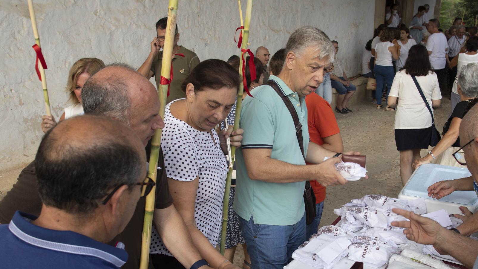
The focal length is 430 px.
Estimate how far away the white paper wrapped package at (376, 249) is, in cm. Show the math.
Edges: (352, 242), (396, 252)
Real size: about 24.0 cm
Size in the image = sqrt((396 - 352)^2 + (252 - 242)^2) = 45 px
Depth = focal length * real size / size in the image = 430 * 24.0 / 45 = 229.3 cm
